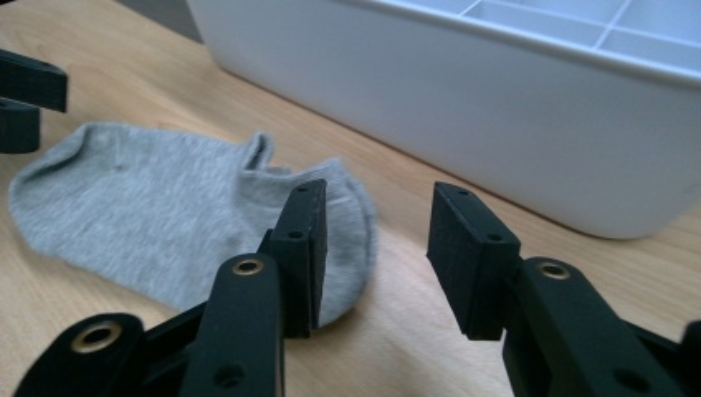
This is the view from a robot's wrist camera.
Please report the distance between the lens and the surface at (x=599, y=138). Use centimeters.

~12 cm

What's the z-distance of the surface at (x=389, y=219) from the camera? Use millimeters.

~165 mm

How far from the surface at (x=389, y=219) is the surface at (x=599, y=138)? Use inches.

~3 in

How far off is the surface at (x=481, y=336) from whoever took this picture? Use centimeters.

~8 cm

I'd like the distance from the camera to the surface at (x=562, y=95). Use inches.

~5 in

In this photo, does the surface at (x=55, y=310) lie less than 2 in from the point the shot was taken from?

No

